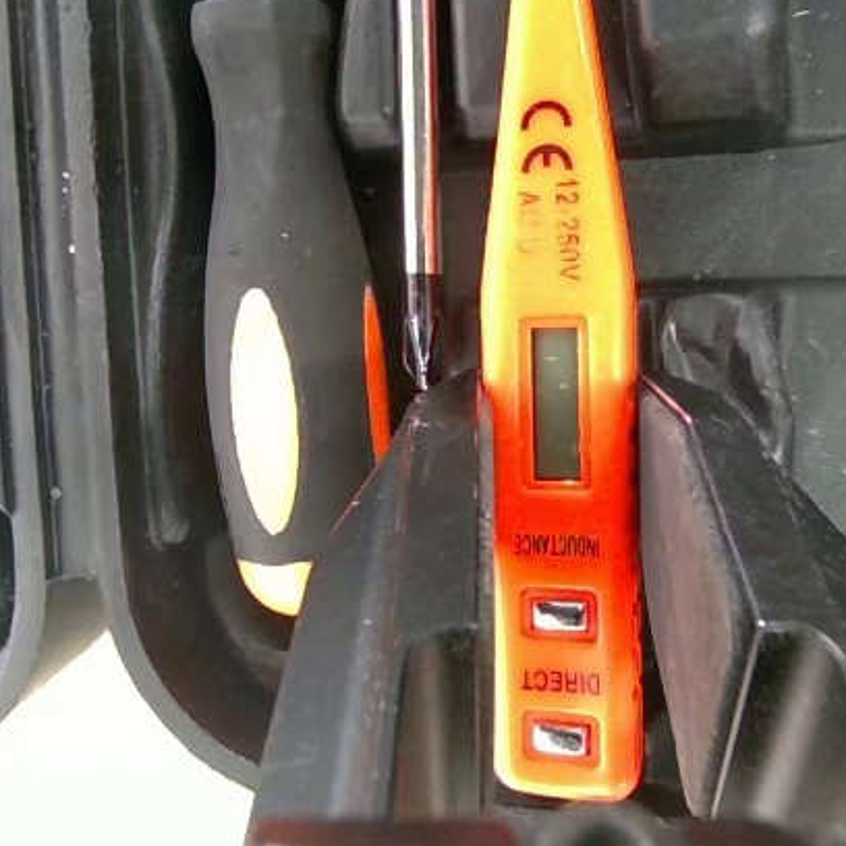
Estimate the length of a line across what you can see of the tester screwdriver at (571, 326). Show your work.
True size ≈ 1.7 cm
Edges: (481, 328), (635, 326)
Size in the image = √((635 − 481)² + (328 − 326)²) = 154 px
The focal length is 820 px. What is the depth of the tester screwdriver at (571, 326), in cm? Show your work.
Depth = focal length × true size / size in the image = 820 × 1.7 / 154 = 9.1 cm
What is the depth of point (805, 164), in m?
0.10
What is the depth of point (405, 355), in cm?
10.7
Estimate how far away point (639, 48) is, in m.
0.09
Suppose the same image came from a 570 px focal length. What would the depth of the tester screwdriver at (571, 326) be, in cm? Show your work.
Depth = focal length × true size / size in the image = 570 × 1.7 / 154 = 6.3 cm
